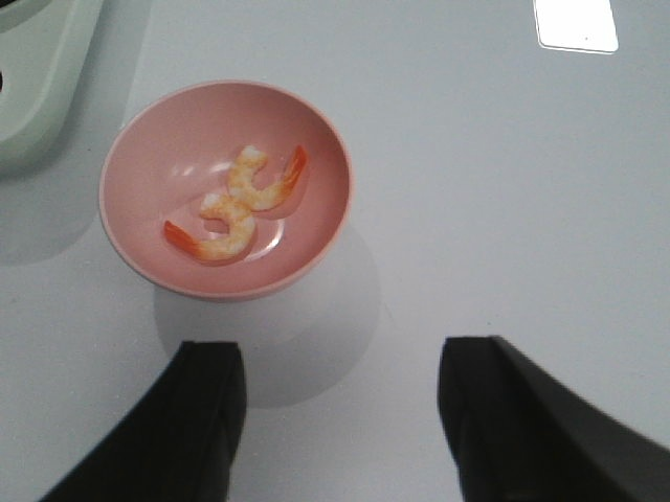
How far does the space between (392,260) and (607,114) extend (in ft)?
0.676

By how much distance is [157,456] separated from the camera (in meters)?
0.083

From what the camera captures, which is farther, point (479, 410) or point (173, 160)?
point (173, 160)

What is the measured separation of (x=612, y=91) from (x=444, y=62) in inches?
5.10

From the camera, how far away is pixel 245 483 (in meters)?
0.272

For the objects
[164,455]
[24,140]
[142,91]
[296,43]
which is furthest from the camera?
[296,43]

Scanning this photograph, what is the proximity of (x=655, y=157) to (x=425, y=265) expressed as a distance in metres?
0.193

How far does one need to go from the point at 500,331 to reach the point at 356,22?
26.1 centimetres

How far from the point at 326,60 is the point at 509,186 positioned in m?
0.166

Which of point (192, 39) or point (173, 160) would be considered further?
point (192, 39)

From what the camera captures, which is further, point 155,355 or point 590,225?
point 590,225

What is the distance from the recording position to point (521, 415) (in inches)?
3.47

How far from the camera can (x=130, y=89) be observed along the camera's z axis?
0.371 m

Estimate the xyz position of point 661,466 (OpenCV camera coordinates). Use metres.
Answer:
(0.044, 0.031, 0.069)

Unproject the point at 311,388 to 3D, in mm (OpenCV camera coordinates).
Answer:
(-12, 85, 294)

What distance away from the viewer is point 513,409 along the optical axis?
0.294 feet

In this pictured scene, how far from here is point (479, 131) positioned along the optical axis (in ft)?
1.226

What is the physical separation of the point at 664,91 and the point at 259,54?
12.27 inches

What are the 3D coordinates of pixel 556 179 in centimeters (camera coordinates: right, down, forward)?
(15.6, -4.1, 36.0)

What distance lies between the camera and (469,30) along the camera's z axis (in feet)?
1.358

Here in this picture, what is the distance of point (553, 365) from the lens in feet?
1.005

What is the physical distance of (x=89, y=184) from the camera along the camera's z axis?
1.112 feet

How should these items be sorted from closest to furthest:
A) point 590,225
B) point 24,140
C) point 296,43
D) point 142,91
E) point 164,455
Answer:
1. point 164,455
2. point 24,140
3. point 590,225
4. point 142,91
5. point 296,43
